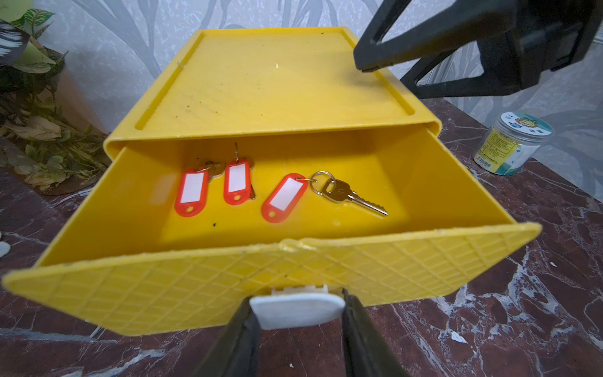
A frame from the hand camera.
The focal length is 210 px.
farthest of the key near (342, 194) and the yellow case = key
width (the red tag near (279, 204)) (centimetres) = 2
the red tag near (279, 204) depth (centimetres) = 16
distance between the red tag near (279, 204) and the yellow case near (143, 270) (centimetres) = 10
